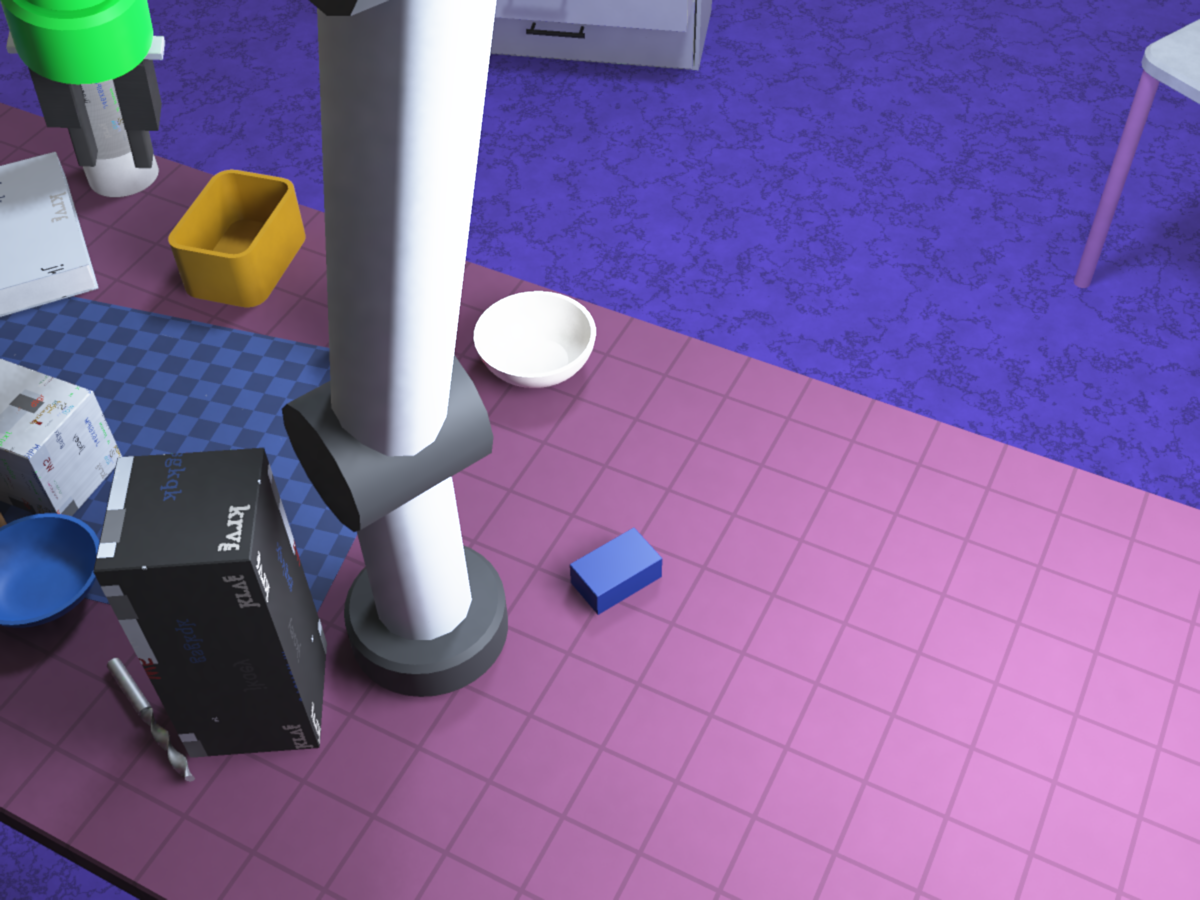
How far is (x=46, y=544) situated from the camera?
0.910m

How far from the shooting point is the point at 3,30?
296.9 centimetres

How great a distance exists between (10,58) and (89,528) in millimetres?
2379

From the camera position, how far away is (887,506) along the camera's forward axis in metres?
0.929

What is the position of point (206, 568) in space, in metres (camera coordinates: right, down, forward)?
(-0.196, 0.059, 0.672)

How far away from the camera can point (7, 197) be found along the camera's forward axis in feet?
3.700

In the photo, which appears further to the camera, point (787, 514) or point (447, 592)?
point (787, 514)

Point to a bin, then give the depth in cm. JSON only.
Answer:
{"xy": [232, 231], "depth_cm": 113.0}

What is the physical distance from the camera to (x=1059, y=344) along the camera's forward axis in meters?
2.272

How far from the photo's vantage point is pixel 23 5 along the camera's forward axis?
78.0cm

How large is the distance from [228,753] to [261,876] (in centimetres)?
8.3

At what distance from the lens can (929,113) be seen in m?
2.702

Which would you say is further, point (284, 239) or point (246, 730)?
point (284, 239)

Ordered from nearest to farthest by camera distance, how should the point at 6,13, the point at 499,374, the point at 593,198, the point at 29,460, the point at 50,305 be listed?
the point at 6,13 → the point at 29,460 → the point at 499,374 → the point at 50,305 → the point at 593,198

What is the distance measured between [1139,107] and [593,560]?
1.583 meters

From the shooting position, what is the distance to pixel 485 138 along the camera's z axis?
2.678m

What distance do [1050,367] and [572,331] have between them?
1.434m

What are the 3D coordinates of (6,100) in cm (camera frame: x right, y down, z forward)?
(-123.2, -72.6, 279.6)
